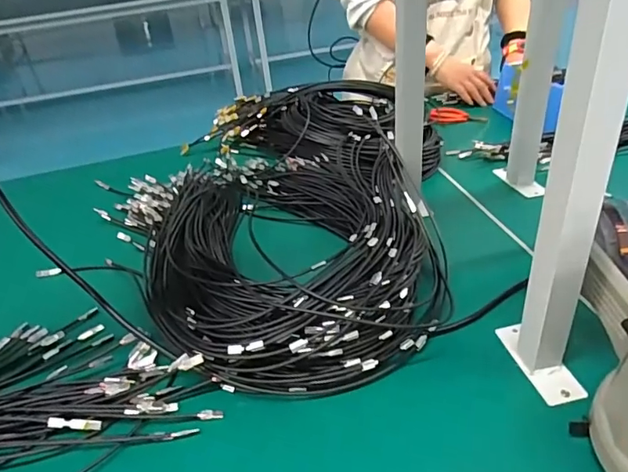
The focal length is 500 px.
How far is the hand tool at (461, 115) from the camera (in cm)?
99.8
